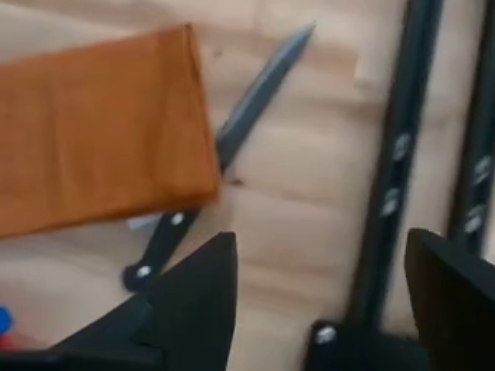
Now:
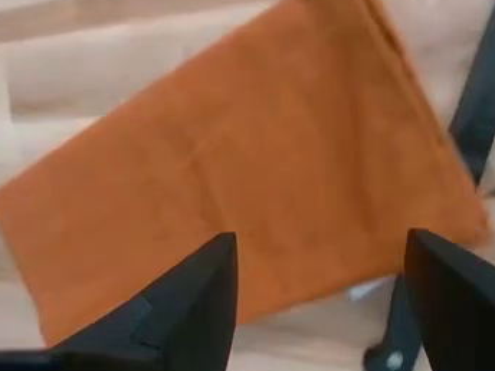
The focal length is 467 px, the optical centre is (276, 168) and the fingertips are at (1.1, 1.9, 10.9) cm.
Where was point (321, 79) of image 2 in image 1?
[151, 87]
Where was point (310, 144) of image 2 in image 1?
[132, 121]
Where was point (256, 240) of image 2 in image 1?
[77, 173]
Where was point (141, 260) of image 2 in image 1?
out of view
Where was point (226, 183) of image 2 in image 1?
[68, 131]
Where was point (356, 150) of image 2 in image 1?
[158, 132]
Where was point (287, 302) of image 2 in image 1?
[85, 219]
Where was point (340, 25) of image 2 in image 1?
[170, 59]
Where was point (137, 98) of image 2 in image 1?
[21, 61]
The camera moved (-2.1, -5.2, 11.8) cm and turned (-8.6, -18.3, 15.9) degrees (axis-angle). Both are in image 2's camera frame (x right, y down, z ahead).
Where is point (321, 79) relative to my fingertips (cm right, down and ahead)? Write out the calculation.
In image 1: (151, 87)
Lens distortion: small
Without the rotation = (151, 87) rotated by (8.6, 18.3, -15.9) degrees = (273, 35)
Disparity in x = 273 - 321 = -48 px
Pixels from centre = 273 - 276 = -3 px
Depth = (focal length * move right - pixels from centre * move ahead) / disparity = (467 * (-2.1) - (-3) * 11.8) / (-48) = (-980.7 - (-35.4)) / (-48) = -945.3 / (-48) = 19.7 cm
Right of the camera = (x - centre x) * depth / focal length = (321 - 276) * 19.7 / 467 = 1.9 cm
Down from the camera = (y - centre y) * depth / focal length = (79 - 168) * 19.7 / 467 = -3.8 cm
Offset = (right, down, depth) - fingertips = (1.9, -3.8, 19.7) - (1.1, 1.9, 10.9) = (0.8, -5.7, 8.8) cm
Between the fingers? no
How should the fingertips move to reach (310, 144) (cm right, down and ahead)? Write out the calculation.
In image 1: (132, 121)
Lens distortion: small
Without the rotation = (132, 121) rotated by (8.6, 18.3, -15.9) degrees = (266, 73)
Disparity in y = 73 - 144 = -71 px
Pixels from centre = 73 - 168 = -95 px
Depth = (focal length * move down - pixels from centre * move ahead) / disparity = (467 * (-5.2) - (-95) * 11.8) / (-71) = (-2428.4 - (-1121)) / (-71) = -1307.4 / (-71) = 18.4 cm
Right of the camera = (x - centre x) * depth / focal length = (310 - 276) * 18.4 / 467 = 1.3 cm
Down from the camera = (y - centre y) * depth / focal length = (144 - 168) * 18.4 / 467 = -0.9 cm
Offset = (right, down, depth) - fingertips = (1.3, -0.9, 18.4) - (1.1, 1.9, 10.9) = (0.2, -2.8, 7.5) cm
Between the fingers? no
